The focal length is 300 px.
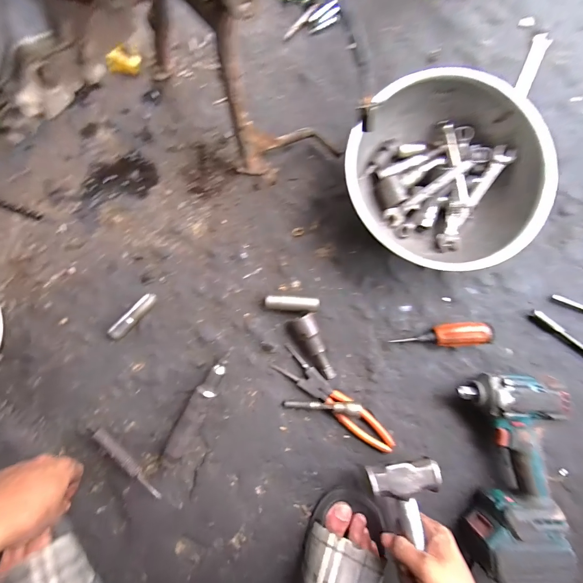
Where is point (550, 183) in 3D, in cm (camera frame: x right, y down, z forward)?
(33.5, -14.0, 38.7)

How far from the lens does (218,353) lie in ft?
1.486

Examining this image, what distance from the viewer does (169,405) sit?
45.1 centimetres

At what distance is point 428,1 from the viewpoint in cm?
48.2

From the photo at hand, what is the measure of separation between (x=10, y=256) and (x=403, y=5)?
727mm

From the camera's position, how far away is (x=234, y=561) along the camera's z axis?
441mm

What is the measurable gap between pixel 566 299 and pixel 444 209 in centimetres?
23.8

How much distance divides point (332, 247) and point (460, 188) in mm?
201

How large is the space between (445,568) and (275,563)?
247 mm

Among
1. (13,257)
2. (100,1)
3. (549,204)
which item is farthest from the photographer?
(13,257)

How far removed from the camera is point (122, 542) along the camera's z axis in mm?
444

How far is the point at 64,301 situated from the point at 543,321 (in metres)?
0.728

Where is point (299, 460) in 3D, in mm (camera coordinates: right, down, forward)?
(12, 256, 452)

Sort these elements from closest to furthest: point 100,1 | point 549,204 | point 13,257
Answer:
point 100,1, point 549,204, point 13,257

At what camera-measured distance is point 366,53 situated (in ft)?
1.588

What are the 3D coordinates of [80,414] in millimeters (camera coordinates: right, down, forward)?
(-313, 182, 444)

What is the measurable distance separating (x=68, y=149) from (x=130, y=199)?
0.118 m

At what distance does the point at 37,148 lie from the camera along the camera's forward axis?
0.456 metres

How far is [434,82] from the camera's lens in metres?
0.388

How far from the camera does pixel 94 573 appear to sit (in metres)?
0.431

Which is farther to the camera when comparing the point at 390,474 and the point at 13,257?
the point at 13,257

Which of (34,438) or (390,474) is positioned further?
(34,438)

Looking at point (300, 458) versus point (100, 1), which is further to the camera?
point (300, 458)
